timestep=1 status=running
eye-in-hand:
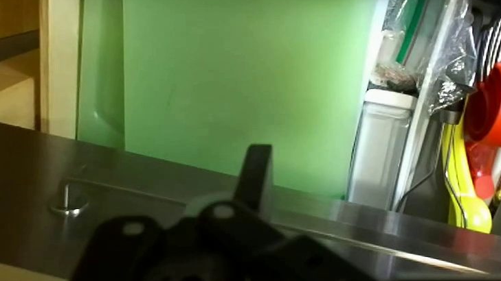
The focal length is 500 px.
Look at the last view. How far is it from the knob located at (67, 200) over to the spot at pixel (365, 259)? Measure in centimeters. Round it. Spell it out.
twenty-two centimetres

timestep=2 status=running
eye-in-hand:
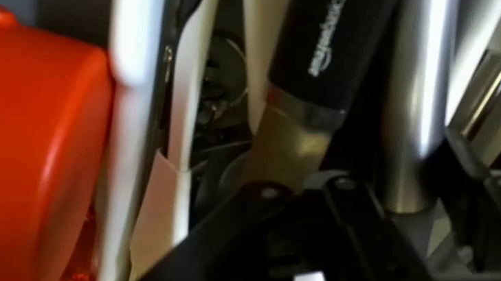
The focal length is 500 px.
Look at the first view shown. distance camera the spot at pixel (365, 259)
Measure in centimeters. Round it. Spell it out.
thirty-five centimetres

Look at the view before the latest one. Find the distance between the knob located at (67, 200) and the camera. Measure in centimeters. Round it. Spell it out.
thirty-nine centimetres

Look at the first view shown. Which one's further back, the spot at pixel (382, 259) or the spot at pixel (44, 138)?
the spot at pixel (44, 138)

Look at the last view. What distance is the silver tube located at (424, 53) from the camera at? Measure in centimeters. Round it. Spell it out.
thirteen centimetres

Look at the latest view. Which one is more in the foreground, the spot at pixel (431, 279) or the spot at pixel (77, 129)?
the spot at pixel (431, 279)

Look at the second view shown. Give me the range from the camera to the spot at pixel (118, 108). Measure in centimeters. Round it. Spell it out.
eighteen centimetres

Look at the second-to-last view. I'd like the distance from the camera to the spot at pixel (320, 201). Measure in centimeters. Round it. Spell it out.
forty-three centimetres

